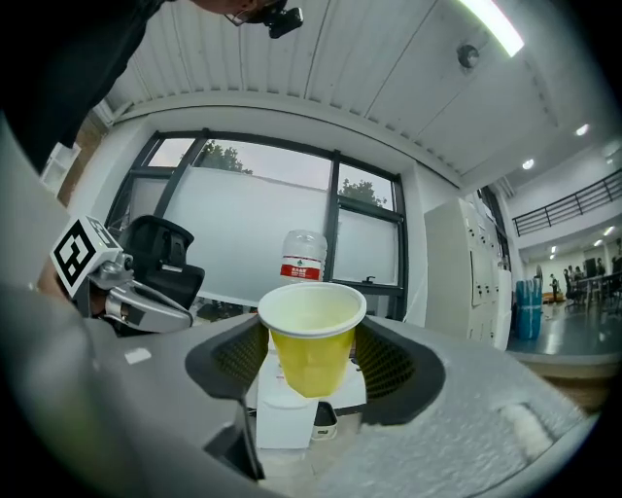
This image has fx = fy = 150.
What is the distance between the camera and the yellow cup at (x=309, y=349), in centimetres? Depth: 9 centimetres.
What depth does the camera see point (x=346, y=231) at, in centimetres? That's 138 centimetres.
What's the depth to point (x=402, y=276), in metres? Estimated at 1.35 metres.
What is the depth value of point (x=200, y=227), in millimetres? 1139 millimetres from the camera.
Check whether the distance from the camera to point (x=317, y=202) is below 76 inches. yes
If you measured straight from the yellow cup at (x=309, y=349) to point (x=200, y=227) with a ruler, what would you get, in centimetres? Around 146 centimetres.
